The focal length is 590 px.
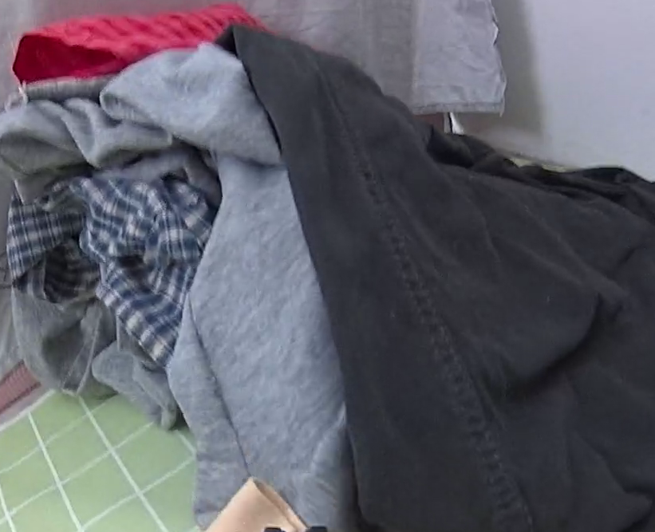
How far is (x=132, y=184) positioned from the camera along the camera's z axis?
0.250m

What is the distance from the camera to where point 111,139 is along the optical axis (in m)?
0.237

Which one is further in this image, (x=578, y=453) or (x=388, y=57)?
(x=388, y=57)

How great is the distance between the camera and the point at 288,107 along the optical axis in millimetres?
208

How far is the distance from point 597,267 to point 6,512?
14.25 inches

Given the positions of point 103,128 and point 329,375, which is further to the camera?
point 103,128

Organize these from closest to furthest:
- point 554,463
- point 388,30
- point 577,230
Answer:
point 554,463 → point 577,230 → point 388,30

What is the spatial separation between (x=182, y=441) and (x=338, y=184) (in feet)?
0.631

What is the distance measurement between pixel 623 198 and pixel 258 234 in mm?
264

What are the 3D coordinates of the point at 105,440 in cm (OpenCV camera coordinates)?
(-13.5, 10.2, 33.2)

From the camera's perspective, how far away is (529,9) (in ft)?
1.525

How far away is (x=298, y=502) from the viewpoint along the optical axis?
159 mm

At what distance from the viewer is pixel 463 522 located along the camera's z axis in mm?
152

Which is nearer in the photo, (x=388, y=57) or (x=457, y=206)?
(x=457, y=206)

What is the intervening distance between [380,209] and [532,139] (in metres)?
0.387

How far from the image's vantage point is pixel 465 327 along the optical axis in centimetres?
19.3

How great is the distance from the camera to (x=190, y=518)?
267 millimetres

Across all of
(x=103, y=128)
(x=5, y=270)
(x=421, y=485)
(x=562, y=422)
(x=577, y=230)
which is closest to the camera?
(x=421, y=485)

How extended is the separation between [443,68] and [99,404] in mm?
404

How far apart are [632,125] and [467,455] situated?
0.394 m

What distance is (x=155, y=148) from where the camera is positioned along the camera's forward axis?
0.239 metres

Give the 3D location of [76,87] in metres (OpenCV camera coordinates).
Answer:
(-0.119, -0.092, 0.265)

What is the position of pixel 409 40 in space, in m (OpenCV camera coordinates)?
(0.075, -0.211, 0.519)
